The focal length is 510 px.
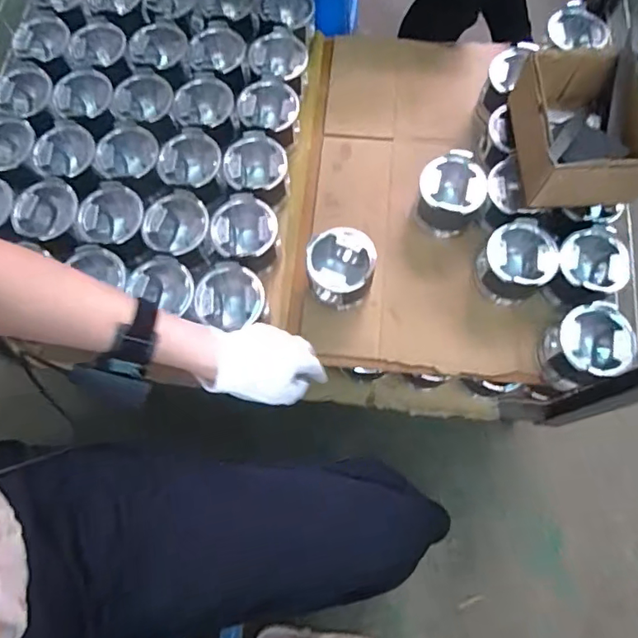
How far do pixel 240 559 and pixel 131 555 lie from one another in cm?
9.8

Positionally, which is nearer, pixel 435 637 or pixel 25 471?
pixel 25 471

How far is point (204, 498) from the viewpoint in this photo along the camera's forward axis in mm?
480

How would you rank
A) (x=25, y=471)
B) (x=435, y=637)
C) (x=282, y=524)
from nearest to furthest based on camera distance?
(x=25, y=471)
(x=282, y=524)
(x=435, y=637)

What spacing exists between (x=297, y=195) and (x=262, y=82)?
0.186m

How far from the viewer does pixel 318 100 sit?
920 millimetres

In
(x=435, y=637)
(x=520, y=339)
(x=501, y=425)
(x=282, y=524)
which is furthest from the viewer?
(x=501, y=425)

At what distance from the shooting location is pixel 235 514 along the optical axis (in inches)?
19.08

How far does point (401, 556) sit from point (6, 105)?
0.894 meters

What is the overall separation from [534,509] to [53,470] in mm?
899

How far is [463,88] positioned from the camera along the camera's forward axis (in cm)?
92.3

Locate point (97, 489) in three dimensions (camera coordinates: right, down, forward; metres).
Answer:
(-0.197, 0.151, 0.453)

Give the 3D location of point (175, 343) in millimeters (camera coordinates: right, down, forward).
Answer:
(-128, 22, 455)

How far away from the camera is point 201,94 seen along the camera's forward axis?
2.784ft

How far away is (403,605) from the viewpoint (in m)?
0.963

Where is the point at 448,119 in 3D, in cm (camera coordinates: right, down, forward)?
(23.1, -35.6, 90.9)

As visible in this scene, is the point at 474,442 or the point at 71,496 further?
the point at 474,442

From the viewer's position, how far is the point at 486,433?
1.069 m

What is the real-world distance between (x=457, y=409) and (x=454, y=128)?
1.612 feet

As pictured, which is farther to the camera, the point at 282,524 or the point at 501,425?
the point at 501,425

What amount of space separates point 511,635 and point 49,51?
1.337 meters

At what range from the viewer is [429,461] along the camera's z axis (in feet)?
3.540

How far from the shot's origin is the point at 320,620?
943 mm
